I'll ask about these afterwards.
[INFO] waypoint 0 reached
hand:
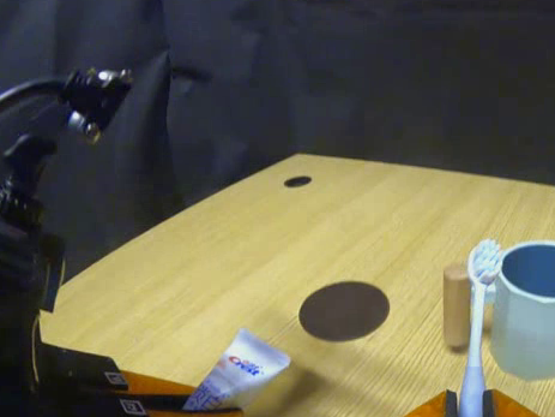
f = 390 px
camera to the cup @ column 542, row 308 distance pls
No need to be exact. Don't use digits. nineteen centimetres
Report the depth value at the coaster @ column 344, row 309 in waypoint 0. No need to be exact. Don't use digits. thirty-six centimetres
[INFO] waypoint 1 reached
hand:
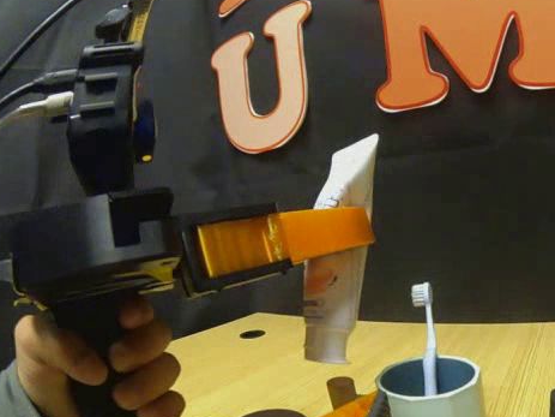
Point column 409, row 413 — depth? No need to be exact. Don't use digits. twenty centimetres
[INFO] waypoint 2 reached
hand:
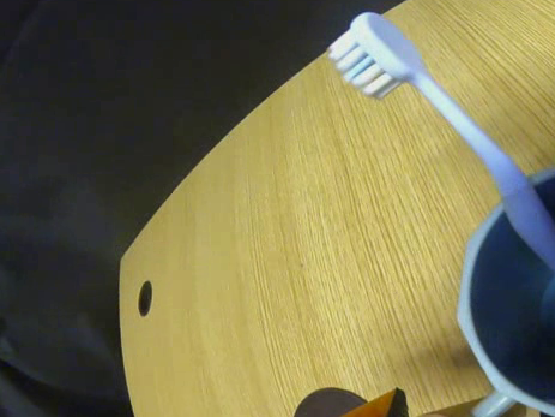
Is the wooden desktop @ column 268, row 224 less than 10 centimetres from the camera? no
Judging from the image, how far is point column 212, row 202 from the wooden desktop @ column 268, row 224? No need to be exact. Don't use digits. twelve centimetres
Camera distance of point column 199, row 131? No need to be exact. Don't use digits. forty-six centimetres
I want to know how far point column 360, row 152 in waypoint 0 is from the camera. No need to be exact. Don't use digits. seventy-four centimetres
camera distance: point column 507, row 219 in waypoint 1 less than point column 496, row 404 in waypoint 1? no
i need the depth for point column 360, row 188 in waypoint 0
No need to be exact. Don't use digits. sixty-three centimetres
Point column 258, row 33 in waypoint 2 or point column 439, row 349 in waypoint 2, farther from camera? point column 258, row 33 in waypoint 2
